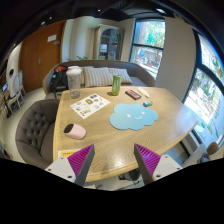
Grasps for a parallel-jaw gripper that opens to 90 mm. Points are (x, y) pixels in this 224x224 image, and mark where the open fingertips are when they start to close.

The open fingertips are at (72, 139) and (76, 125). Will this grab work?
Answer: Yes

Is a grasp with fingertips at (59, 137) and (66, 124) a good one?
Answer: No

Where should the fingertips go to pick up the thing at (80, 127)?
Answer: [[77, 142], [83, 126]]

